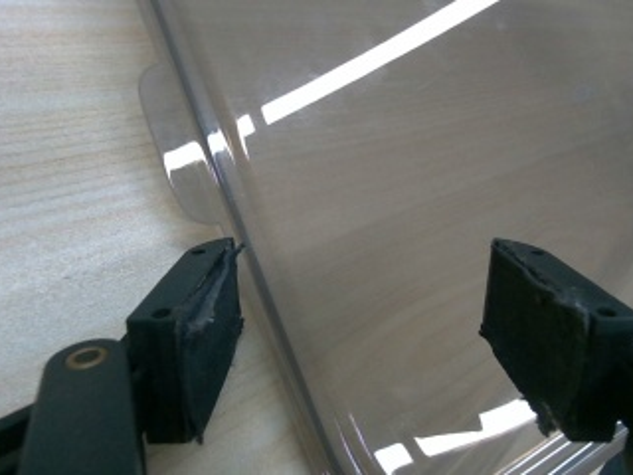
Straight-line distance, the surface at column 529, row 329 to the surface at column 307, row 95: 4.3 inches.
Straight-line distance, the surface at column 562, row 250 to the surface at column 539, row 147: 2.4 inches.
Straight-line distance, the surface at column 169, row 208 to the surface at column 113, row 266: 0.8 inches.
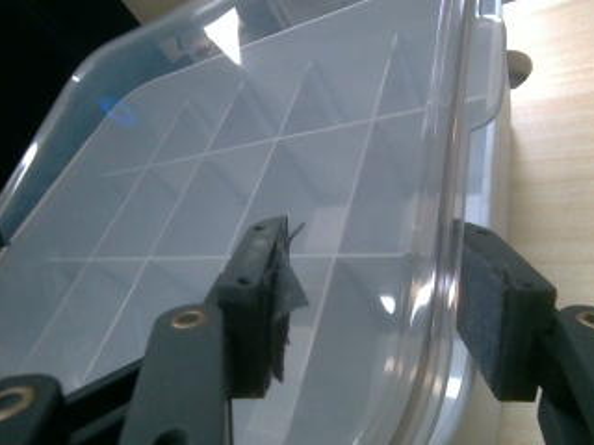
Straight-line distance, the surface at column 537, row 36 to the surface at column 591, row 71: 2.1 inches.
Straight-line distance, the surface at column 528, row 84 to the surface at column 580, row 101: 1.4 inches.
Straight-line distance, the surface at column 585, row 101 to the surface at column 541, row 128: 1.1 inches.
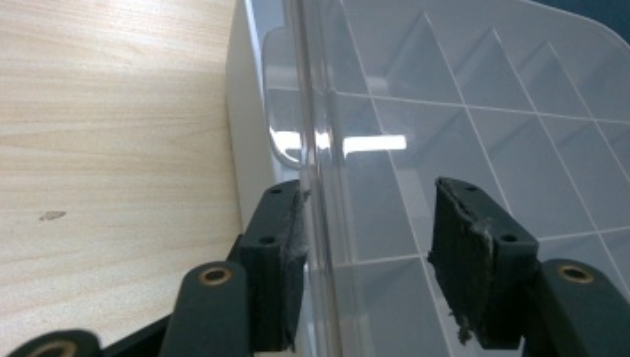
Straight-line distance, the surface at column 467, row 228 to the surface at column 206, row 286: 2.0 inches.
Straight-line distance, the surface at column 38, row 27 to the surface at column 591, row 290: 10.1 inches.
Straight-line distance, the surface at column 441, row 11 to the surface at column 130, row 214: 7.9 inches.
